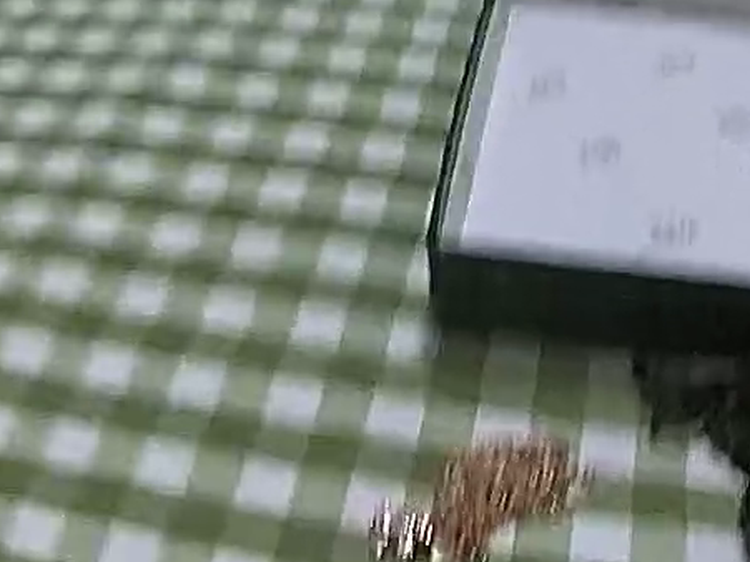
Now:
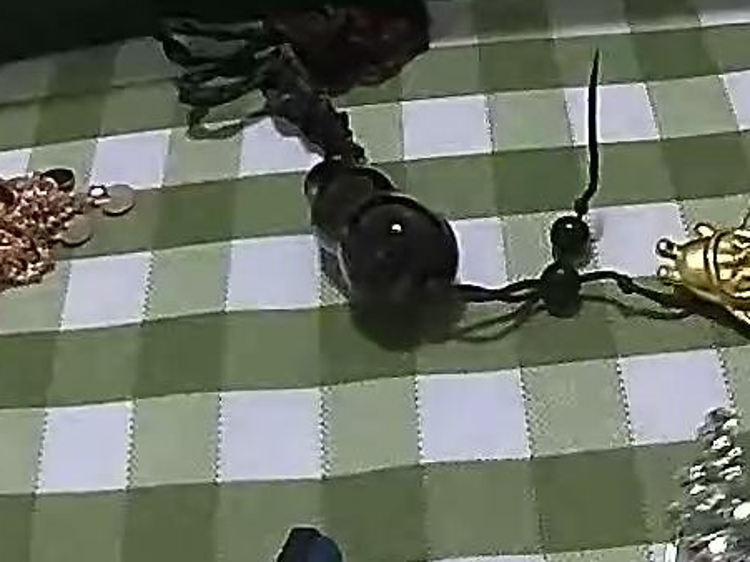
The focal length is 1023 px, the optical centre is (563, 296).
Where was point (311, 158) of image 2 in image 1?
[737, 483]
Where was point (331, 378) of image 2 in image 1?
out of view
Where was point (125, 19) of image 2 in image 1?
[597, 331]
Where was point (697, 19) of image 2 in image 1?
out of view
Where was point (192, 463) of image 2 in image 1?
out of view
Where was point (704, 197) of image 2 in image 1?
out of view
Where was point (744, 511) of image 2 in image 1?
out of view
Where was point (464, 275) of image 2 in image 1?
out of view
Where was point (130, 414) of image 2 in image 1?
out of view
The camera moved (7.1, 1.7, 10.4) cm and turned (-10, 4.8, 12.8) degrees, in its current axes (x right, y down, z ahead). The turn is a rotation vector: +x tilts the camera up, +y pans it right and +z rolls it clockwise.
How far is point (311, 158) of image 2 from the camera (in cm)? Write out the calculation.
In image 1: (737, 483)
Lens distortion: small
With the camera's turn undone = (737, 483) rotated by (10, -4.8, -12.8) degrees = (665, 270)
Parallax in x = 665 - 311 = 354 px
Pixels from centre = 665 - 563 = 102 px
Depth = (focal length * move right - pixels from centre * move ahead) / parallax = (1023 * 7.1 - 102 * 10.4) / 354 = (7263.3 - 1060.8) / 354 = 6202.5 / 354 = 17.5 cm
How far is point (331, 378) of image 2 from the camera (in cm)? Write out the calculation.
In image 1: out of view, so can't triangulate
Depth by eye ≈ 14.5 cm
